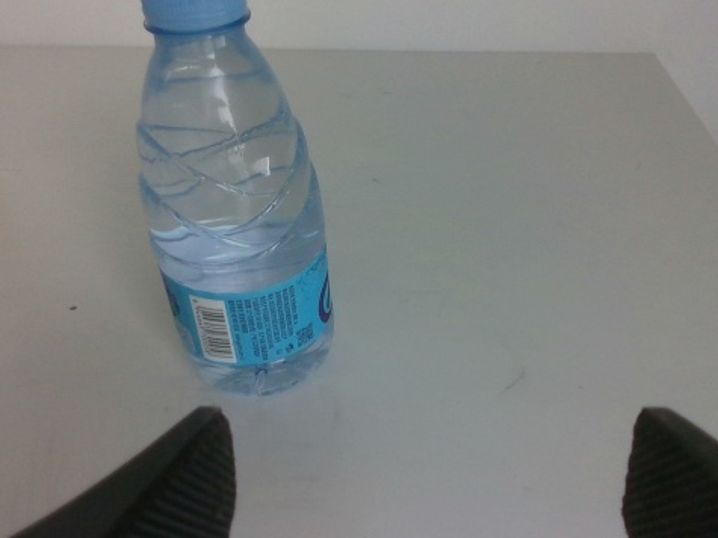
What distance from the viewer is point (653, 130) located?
1.563 ft

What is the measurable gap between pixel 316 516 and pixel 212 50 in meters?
0.160

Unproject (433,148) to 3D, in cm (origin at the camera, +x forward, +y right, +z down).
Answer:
(46.1, 5.0, -8.1)

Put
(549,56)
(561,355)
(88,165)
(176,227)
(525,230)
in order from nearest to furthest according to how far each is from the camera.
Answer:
1. (176,227)
2. (561,355)
3. (525,230)
4. (88,165)
5. (549,56)

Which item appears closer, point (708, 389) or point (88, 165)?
point (708, 389)

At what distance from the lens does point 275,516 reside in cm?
24.4

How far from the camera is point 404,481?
0.828 feet

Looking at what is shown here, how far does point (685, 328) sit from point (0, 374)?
0.308 meters

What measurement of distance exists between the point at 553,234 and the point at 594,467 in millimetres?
157

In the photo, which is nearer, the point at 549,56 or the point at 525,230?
the point at 525,230

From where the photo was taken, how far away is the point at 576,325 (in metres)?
0.318

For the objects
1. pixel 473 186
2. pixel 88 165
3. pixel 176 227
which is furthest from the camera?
pixel 88 165

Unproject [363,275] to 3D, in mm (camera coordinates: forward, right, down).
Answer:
(353, 2, 4)

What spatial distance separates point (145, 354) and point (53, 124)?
26.6cm

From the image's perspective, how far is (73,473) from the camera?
0.858 ft

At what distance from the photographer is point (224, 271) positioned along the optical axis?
0.802 ft

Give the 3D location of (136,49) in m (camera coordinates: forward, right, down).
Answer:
(0.616, -0.196, -0.194)

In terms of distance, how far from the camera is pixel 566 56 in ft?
1.946

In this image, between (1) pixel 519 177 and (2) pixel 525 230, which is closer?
(2) pixel 525 230

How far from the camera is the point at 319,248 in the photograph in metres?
0.265

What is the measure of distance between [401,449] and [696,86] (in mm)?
517

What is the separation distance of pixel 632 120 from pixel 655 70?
109mm

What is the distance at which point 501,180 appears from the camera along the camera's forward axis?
42.6 cm
